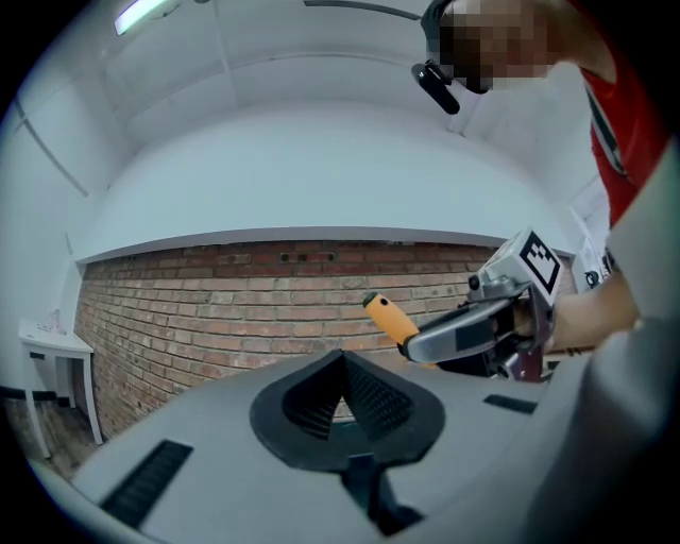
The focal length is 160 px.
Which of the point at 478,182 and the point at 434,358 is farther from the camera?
the point at 478,182

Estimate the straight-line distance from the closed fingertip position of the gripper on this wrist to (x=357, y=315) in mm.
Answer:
504

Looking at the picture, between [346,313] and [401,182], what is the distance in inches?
26.37

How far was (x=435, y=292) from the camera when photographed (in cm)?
65.0

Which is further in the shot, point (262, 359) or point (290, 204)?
point (290, 204)

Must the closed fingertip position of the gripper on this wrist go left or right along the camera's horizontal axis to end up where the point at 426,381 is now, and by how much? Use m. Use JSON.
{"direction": "right", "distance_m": 0.031}

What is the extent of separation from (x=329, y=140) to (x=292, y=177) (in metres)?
0.428

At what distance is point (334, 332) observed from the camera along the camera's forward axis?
0.569m

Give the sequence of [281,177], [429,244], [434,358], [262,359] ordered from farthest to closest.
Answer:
1. [429,244]
2. [281,177]
3. [262,359]
4. [434,358]

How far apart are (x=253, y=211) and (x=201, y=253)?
375 mm

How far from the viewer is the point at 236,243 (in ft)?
2.214

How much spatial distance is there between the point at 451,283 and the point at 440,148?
1.077 metres

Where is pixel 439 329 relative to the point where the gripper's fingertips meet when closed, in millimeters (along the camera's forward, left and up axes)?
(10, -78, 4)

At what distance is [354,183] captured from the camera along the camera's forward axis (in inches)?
26.17

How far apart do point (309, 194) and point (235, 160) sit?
56.1 cm

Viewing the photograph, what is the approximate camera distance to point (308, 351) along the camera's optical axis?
538mm

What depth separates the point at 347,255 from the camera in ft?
2.256

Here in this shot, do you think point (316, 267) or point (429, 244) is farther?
point (429, 244)

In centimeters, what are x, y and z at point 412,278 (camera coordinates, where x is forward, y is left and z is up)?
(66.7, -32.4, -3.0)

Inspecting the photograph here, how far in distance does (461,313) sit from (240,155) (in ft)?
3.815

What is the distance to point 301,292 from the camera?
2.018 feet

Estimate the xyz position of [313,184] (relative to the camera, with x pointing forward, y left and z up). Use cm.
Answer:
(64.5, 10.9, 38.3)

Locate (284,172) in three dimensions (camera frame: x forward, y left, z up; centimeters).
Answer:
(66.7, 25.9, 47.1)

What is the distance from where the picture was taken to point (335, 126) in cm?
90.2

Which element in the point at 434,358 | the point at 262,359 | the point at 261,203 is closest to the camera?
the point at 434,358

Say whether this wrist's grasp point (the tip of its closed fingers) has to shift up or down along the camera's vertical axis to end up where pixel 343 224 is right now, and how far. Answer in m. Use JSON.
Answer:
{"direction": "up", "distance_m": 0.227}

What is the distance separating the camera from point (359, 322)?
588 millimetres
